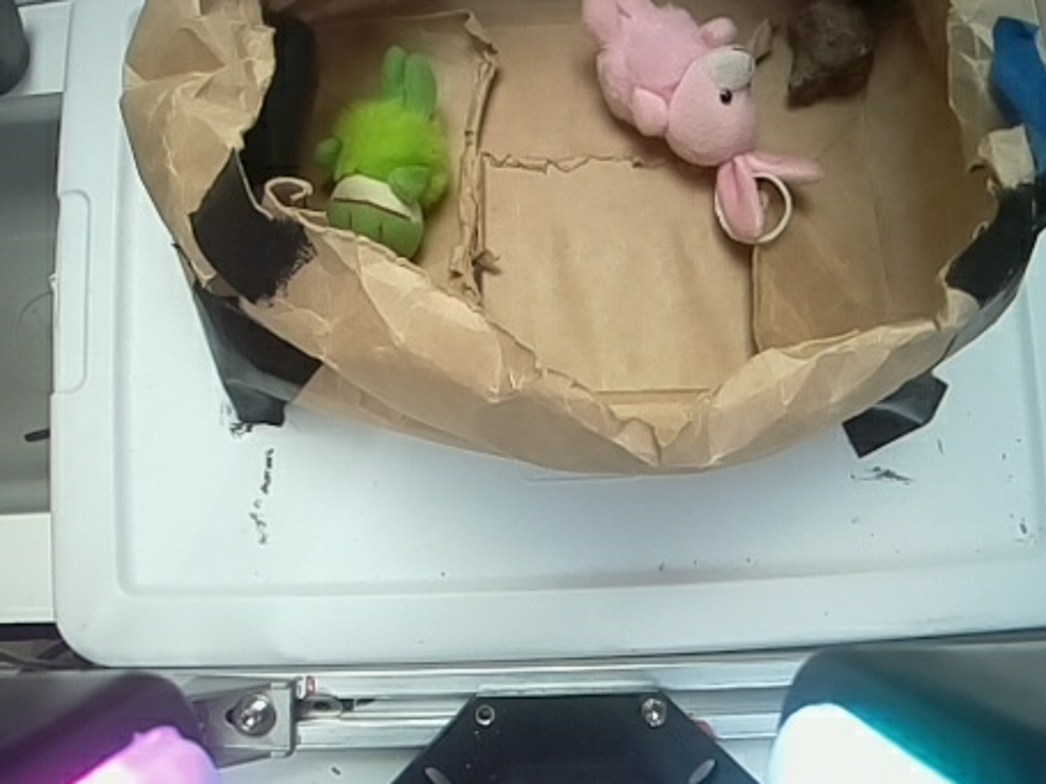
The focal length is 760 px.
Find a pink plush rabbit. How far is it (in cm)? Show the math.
Position in the image: (672, 72)
Opposite edges: (656, 134), (746, 49)
Size in pixels = sqrt((746 - 656)^2 + (134 - 49)^2) = 124 px
True size ≈ 4.0 cm
Depth = focal length * true size / size in pixels = 760 * 4.0 / 124 = 24.5 cm
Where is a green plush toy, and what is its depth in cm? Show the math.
Position in the image: (385, 155)
Opposite edges: (336, 122), (447, 173)
Size in pixels = sqrt((447 - 336)^2 + (173 - 122)^2) = 122 px
True size ≈ 4.3 cm
Depth = focal length * true size / size in pixels = 760 * 4.3 / 122 = 26.8 cm
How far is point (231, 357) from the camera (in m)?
0.25
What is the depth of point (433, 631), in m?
0.28
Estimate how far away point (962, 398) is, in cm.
28.1
